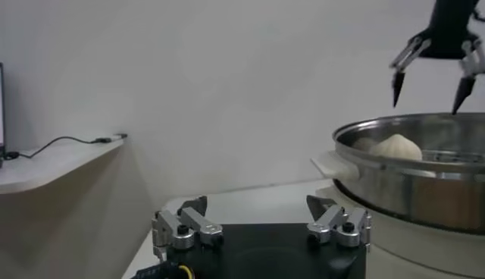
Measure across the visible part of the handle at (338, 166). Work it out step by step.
Physical size ~ 5.8 cm
Opposite edges: (314, 166), (356, 166)
Size in pixels = 356 - 314 = 42 px
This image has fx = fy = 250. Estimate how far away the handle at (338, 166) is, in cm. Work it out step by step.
Distance = focal length * physical size / size in pixels = 250 * 5.8 / 42 = 34.5 cm
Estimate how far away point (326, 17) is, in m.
0.667
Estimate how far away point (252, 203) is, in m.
0.684
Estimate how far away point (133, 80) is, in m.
0.690
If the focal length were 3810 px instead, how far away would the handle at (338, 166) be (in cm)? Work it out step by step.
Distance = focal length * physical size / size in pixels = 3810 * 5.8 / 42 = 526.1 cm
